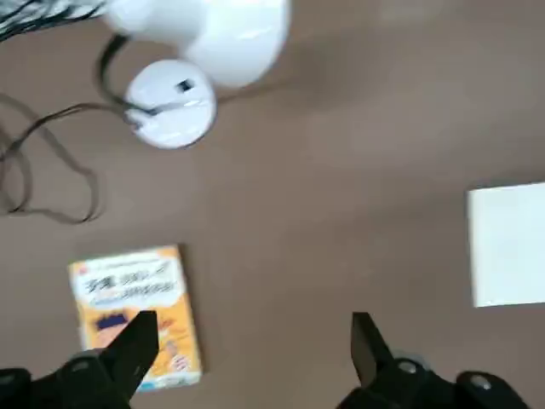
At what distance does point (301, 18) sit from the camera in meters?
0.543

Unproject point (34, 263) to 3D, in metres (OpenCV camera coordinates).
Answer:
(-0.411, 0.094, 0.562)

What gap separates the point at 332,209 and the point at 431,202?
175mm

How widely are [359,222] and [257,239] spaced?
0.588 feet

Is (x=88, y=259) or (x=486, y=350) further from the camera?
(x=486, y=350)

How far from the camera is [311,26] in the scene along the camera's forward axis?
21.45 inches

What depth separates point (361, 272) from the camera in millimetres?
579

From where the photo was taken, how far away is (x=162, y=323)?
0.552m

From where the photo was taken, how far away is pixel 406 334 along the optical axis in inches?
23.23

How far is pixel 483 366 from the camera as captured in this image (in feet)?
1.966

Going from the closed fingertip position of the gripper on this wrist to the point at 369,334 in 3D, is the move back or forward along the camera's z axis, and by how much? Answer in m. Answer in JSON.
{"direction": "back", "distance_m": 0.038}

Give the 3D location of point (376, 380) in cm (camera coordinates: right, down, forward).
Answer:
(2.9, 4.8, 9.2)

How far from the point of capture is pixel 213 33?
0.264 metres

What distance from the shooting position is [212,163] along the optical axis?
558 millimetres

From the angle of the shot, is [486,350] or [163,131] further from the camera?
[486,350]

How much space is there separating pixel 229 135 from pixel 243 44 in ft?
0.941

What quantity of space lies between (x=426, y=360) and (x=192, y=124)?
0.585 metres

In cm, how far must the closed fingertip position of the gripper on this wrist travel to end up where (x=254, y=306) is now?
43.9

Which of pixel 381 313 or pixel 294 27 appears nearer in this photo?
pixel 294 27

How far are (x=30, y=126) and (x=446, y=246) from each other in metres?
0.742

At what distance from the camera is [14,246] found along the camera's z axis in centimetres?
55.9

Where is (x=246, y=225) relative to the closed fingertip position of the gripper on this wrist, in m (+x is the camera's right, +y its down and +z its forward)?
(-0.039, -0.023, 0.411)

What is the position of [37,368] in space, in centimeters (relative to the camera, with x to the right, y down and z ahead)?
(-41.4, 27.9, 57.3)

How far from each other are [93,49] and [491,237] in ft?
2.464

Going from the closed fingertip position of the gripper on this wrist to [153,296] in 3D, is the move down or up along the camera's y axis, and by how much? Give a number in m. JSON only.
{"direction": "down", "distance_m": 0.093}
